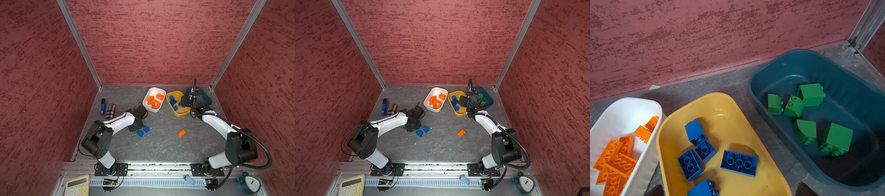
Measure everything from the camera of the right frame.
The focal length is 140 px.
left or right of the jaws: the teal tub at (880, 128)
Right!
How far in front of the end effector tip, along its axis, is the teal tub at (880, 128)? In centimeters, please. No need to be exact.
13 cm from the fingertips.
